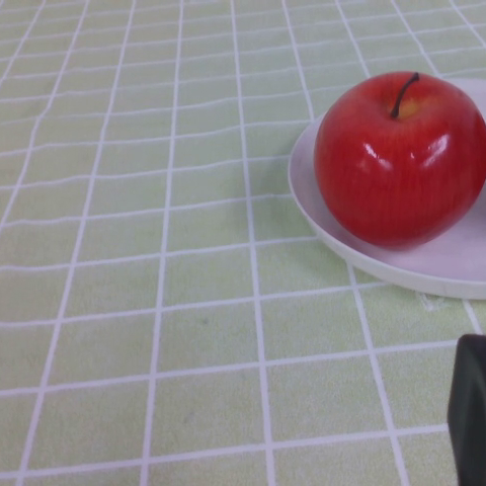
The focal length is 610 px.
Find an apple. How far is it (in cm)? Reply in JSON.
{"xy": [401, 154], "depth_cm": 26.2}
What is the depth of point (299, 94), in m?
0.444
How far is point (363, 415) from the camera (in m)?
0.245
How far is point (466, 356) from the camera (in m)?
0.103
